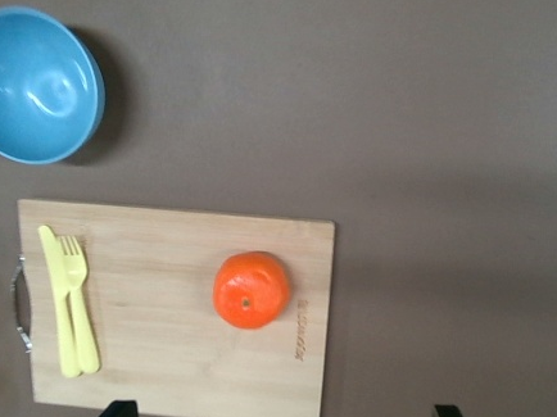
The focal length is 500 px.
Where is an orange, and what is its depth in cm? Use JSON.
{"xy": [252, 286], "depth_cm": 46.8}
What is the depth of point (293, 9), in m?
0.47
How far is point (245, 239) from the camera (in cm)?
51.5
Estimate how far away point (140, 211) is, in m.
0.52
